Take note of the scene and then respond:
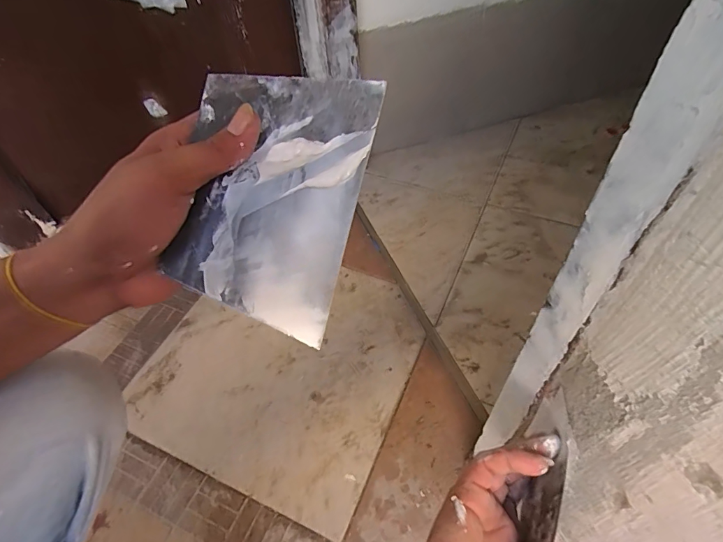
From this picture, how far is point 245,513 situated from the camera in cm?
54.7

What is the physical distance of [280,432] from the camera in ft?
2.012

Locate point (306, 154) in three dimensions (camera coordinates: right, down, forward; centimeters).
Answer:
(-3.0, -6.4, 23.4)

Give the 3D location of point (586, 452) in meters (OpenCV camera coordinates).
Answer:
(0.140, 0.113, 0.268)

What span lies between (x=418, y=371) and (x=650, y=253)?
50.2 cm

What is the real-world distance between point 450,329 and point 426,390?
3.88 inches

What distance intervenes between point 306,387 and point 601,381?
1.575 feet

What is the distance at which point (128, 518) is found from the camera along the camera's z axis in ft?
1.815

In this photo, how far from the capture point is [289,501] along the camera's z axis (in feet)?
1.814

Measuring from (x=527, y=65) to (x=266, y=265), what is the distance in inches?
34.83

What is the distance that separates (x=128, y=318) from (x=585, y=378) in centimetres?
71.7

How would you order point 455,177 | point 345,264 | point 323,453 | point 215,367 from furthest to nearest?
point 455,177 > point 345,264 > point 215,367 > point 323,453

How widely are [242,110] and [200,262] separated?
0.086 meters

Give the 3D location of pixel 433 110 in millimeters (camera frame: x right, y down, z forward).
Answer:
(161, -359, 961)

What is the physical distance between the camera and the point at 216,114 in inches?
9.60

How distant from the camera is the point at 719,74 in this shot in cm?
14.3

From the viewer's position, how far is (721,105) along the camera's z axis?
145 mm

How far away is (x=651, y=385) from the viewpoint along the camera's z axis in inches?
7.88

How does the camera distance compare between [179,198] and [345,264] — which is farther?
[345,264]

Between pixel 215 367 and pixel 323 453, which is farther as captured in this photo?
pixel 215 367

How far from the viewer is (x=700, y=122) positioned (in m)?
0.153

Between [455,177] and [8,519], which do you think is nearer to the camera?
[8,519]

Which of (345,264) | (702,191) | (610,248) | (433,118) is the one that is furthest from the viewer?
(433,118)
